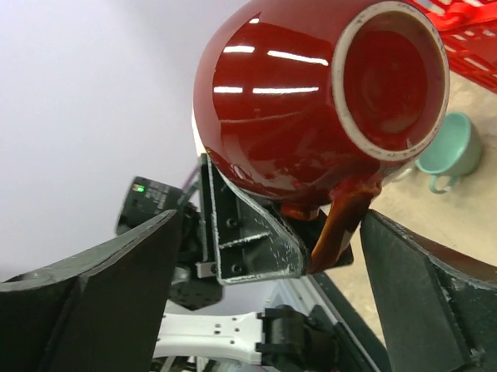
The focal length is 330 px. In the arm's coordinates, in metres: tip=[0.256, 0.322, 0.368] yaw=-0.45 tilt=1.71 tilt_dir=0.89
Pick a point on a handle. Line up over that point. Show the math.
Handle: at (453, 180)
Where the gripper would land: (306, 233)
Offset right in the picture ≈ -0.009 m, ignoring height (the point only appears right of the landing spot because of the viewpoint)
Offset up in the picture ≈ 0.274 m
Picture right, in the arm's axes = (cos(yaw), sin(yaw)) = (cos(-0.45), sin(-0.45)) = (0.900, -0.435)
Picture up, in the arm's axes = (-sin(yaw), cos(yaw)) = (0.435, 0.900)
Move = offset right × picture right + offset up × picture up = -0.009 × (0.900, -0.435) + 0.274 × (0.435, 0.900) = (0.111, 0.251) m
Target = tip + move = (0.256, 0.322) + (0.111, 0.251) = (0.367, 0.573) m
Distance to move = √(0.111² + 0.251²) = 0.274 m
Lined up before moving (within 0.02 m)? 0.274 ≥ 0.02, so no
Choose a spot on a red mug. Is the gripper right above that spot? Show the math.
Red mug: at (321, 88)
Where the gripper would land: (306, 233)
Offset right in the picture ≈ 0.064 m
Offset up in the picture ≈ -0.010 m, ignoring height (the point only appears above the landing spot because of the viewpoint)
Picture right, in the arm's axes = (cos(yaw), sin(yaw)) = (cos(-0.45), sin(-0.45)) = (0.900, -0.435)
Picture up, in the arm's axes = (-sin(yaw), cos(yaw)) = (0.435, 0.900)
Move = offset right × picture right + offset up × picture up = 0.064 × (0.900, -0.435) + (-0.010) × (0.435, 0.900) = (0.053, -0.037) m
Target = tip + move = (0.256, 0.322) + (0.053, -0.037) = (0.309, 0.285) m
Distance to move = √(0.053² + (-0.037)²) = 0.065 m
Lined up (within 0.02 m)? 0.065 ≥ 0.02, so no
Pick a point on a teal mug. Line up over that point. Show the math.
Teal mug: at (460, 153)
Where the gripper would land: (306, 233)
Offset right in the picture ≈ 0.030 m
Offset up in the picture ≈ 0.255 m
Picture right, in the arm's axes = (cos(yaw), sin(yaw)) = (cos(-0.45), sin(-0.45)) = (0.900, -0.435)
Picture up, in the arm's axes = (-sin(yaw), cos(yaw)) = (0.435, 0.900)
Move = offset right × picture right + offset up × picture up = 0.030 × (0.900, -0.435) + 0.255 × (0.435, 0.900) = (0.138, 0.216) m
Target = tip + move = (0.256, 0.322) + (0.138, 0.216) = (0.394, 0.538) m
Distance to move = √(0.138² + 0.216²) = 0.256 m
Lined up before moving (within 0.02 m)? 0.256 ≥ 0.02, so no
